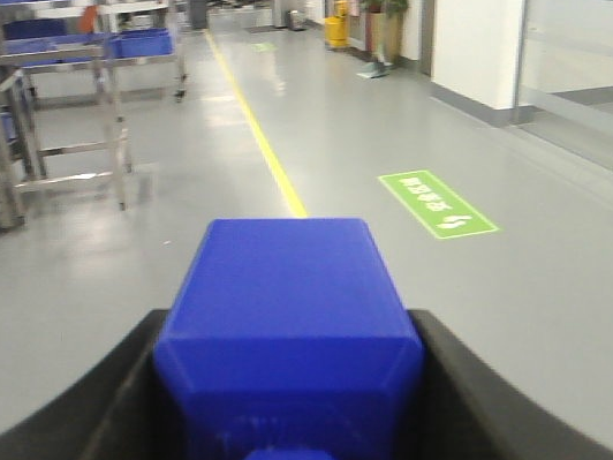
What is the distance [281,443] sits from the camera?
94 millimetres

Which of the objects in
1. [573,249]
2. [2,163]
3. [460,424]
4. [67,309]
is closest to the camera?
[460,424]

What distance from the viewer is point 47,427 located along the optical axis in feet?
0.26

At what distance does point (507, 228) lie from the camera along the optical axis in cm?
237.5

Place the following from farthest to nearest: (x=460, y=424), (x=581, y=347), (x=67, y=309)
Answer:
(x=67, y=309) > (x=581, y=347) > (x=460, y=424)

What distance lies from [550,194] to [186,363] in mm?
2832

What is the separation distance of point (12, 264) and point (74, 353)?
0.76 meters

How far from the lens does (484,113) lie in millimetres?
3752

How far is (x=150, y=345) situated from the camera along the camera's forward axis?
101mm

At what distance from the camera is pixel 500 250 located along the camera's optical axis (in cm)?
221.4

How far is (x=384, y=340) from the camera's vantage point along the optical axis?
0.10 metres

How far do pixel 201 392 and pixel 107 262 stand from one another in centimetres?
234.7

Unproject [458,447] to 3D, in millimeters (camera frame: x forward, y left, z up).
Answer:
(86, -22, -32)

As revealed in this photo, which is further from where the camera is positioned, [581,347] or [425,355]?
[581,347]

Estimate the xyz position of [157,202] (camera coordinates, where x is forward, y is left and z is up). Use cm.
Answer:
(283.5, 74.5, 13.9)

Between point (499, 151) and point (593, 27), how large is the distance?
2.520ft

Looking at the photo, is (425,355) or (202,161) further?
(202,161)

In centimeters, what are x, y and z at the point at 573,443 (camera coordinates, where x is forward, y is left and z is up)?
(7.5, -3.4, -2.7)

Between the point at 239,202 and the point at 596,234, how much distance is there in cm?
155.8

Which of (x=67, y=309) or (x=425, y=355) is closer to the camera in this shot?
(x=425, y=355)

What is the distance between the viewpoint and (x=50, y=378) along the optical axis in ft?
5.49

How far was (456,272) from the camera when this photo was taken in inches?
82.12

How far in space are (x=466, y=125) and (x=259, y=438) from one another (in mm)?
3859
